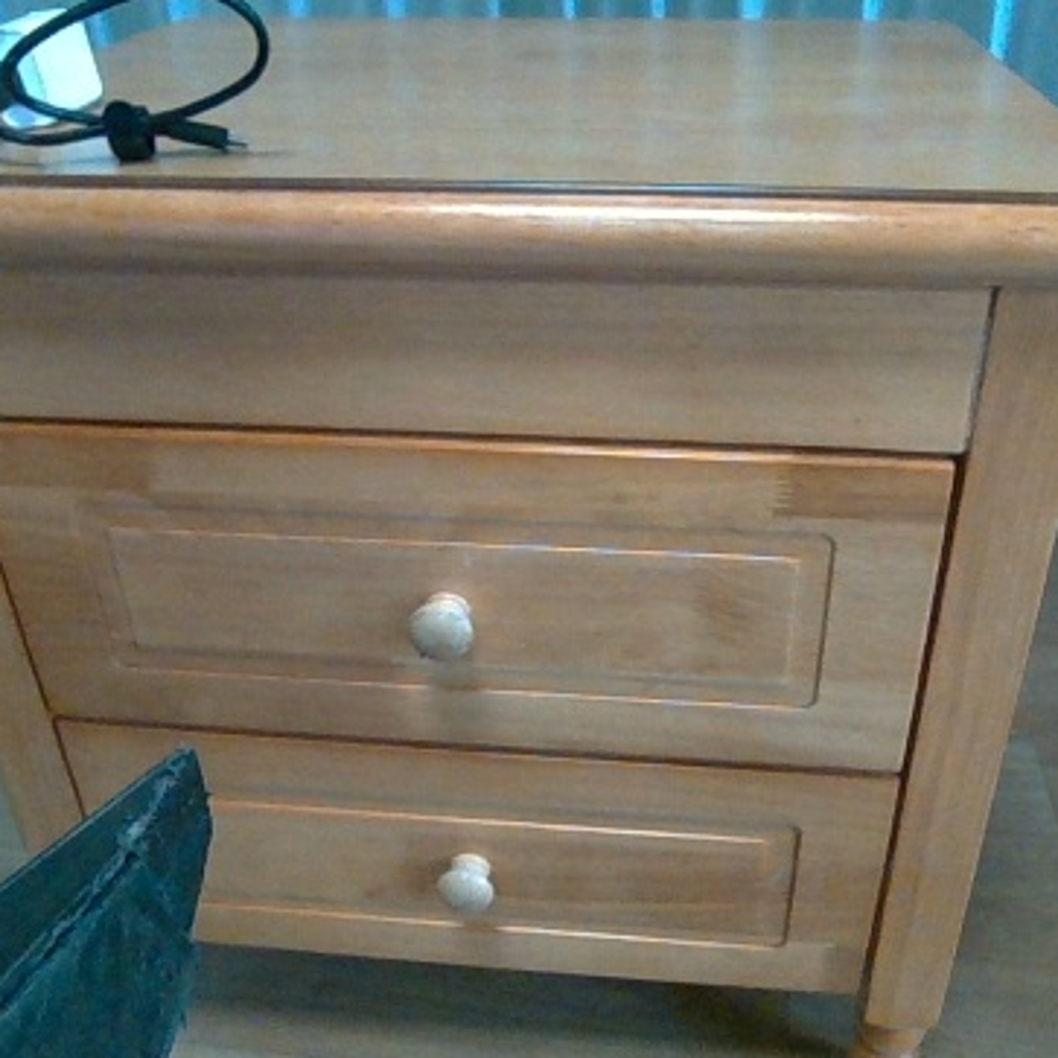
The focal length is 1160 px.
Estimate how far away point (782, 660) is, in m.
0.450
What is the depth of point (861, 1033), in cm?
58.5
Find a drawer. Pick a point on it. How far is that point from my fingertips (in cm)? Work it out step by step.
Where the fingertips would meet: pixel (661, 779), depth ≈ 10.0 cm
Drawer: pixel (657, 604), depth ≈ 44.3 cm
Ahead = object depth - fingertip depth = 44.3 - 10.0 = 34.3 cm
Right of the fingertips ≈ 2.5 cm
Down from the fingertips ≈ 1.0 cm
Distance = √(ahead² + right² + down²) = √(34.3² + 2.5² + 1.0²) = 34.4 cm
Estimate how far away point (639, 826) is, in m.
0.508
